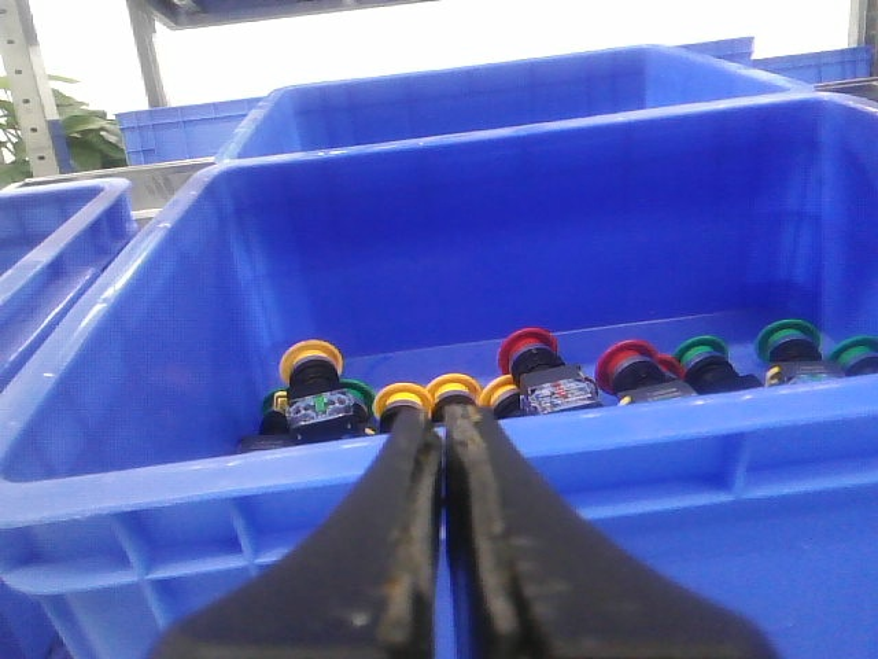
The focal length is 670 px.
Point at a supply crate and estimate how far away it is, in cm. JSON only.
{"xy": [327, 116], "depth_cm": 74.8}
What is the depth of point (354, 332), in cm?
50.3
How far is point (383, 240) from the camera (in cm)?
47.2
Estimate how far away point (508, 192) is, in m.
0.462
